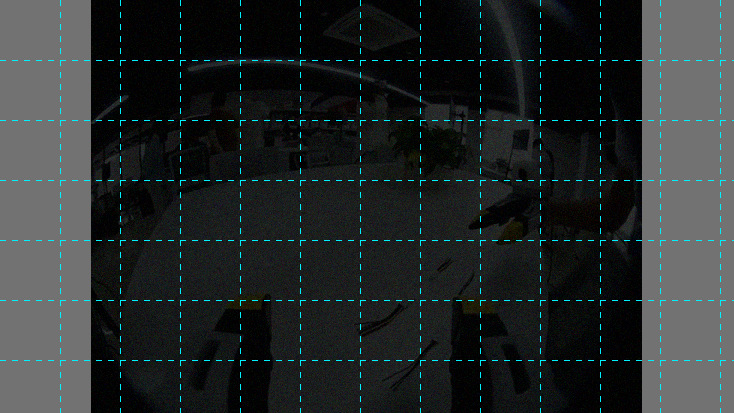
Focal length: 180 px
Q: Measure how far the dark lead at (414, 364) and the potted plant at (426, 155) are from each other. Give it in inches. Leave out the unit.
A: 27.3
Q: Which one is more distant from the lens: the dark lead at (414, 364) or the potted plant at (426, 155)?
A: potted plant
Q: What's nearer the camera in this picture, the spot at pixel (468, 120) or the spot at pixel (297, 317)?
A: spot at pixel (297, 317)
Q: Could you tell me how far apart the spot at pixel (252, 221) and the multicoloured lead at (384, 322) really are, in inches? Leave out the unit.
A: 15.4
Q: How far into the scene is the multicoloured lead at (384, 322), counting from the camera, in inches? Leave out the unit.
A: 7.5
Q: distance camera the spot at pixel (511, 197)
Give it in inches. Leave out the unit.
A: 10.0
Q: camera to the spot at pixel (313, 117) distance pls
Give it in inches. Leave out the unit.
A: 200.9
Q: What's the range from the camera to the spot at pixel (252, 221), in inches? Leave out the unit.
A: 15.7
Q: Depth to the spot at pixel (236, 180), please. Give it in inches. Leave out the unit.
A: 30.6
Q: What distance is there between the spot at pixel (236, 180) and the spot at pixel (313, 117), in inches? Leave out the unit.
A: 209.0
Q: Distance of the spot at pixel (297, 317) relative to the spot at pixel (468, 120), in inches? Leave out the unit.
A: 235.6
